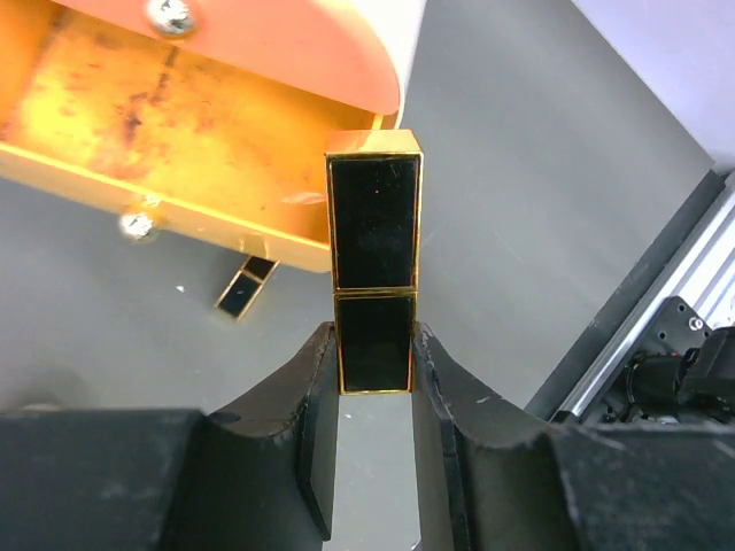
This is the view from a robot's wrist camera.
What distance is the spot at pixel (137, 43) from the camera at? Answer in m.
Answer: 0.292m
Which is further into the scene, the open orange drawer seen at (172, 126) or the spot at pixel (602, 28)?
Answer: the spot at pixel (602, 28)
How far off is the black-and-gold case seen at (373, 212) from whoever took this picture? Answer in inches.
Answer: 4.6in
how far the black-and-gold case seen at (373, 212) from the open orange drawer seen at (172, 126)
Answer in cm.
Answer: 23.2cm
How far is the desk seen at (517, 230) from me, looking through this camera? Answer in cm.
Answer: 44.8cm
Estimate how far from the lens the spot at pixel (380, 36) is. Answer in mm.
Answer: 195mm
